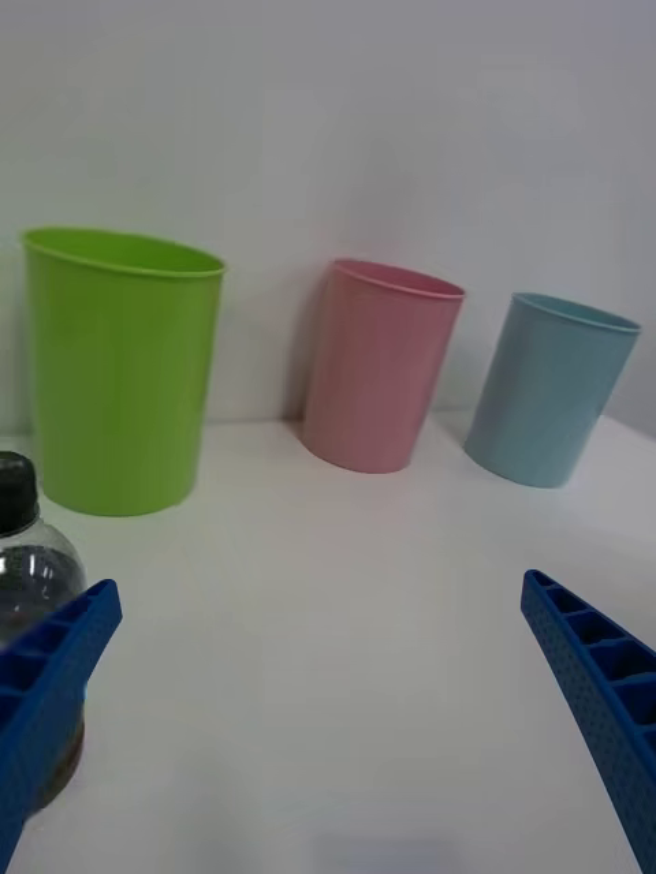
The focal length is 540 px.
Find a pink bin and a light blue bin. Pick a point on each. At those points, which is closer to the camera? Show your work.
Pink bin: pixel (381, 350), depth ≈ 57.2 cm
Light blue bin: pixel (547, 377), depth ≈ 64.2 cm
Depths: 57.2 < 64.2
Closer to the camera: pink bin
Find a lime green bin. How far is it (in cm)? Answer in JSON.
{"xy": [123, 350], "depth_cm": 40.5}
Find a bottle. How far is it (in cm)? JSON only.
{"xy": [37, 568], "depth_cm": 21.7}
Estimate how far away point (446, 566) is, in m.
0.503
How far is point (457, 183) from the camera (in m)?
0.683
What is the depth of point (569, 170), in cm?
75.1
